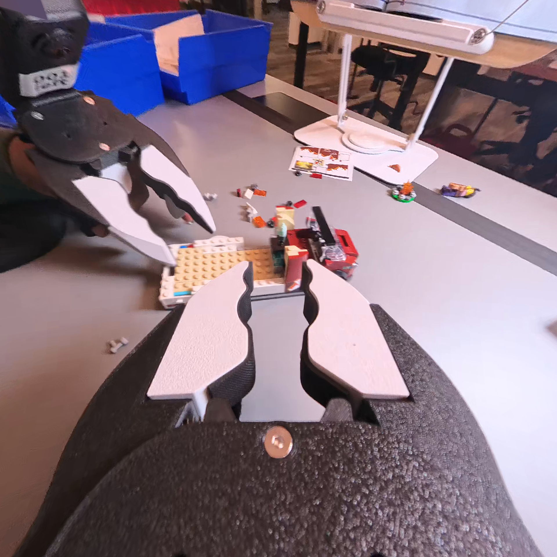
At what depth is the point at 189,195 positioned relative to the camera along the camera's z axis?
0.220m

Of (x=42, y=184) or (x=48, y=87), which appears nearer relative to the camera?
(x=48, y=87)

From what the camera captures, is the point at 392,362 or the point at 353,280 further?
the point at 353,280

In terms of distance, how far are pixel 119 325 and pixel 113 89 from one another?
413mm

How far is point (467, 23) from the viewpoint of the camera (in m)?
0.239

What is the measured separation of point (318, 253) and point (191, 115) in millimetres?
451

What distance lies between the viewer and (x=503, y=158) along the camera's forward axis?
184.6cm

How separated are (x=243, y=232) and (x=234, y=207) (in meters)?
0.048

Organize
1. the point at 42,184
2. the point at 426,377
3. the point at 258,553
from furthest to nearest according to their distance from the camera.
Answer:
the point at 42,184 > the point at 426,377 > the point at 258,553

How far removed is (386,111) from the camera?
2.204m

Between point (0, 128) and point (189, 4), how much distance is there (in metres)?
4.982

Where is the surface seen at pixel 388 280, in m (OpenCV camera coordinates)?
(0.115, 0.002, 0.246)

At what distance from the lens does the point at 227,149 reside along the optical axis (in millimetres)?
390

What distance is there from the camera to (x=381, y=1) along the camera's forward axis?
0.268m

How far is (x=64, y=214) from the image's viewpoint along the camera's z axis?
0.880 ft

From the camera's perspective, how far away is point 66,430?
0.155 m

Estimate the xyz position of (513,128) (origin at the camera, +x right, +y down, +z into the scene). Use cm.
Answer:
(236.1, -151.1, 235.2)

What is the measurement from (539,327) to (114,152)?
0.416m

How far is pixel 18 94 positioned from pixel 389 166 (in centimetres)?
42.4

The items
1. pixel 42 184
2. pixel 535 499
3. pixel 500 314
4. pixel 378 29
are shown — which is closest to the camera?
pixel 535 499

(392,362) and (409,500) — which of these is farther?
(392,362)

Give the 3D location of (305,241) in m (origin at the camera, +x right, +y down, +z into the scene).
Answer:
(0.024, -0.033, 0.209)

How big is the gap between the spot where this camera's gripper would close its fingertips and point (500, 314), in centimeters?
23.7

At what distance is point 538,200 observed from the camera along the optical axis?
0.355 metres

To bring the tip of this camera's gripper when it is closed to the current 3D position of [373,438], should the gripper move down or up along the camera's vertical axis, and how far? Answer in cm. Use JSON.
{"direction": "down", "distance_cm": 4.3}

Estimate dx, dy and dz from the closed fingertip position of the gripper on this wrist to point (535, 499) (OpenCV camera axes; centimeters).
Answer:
(16.2, 14.8, 0.3)

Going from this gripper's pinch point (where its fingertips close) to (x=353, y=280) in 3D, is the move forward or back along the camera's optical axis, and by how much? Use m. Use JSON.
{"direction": "forward", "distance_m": 0.098}
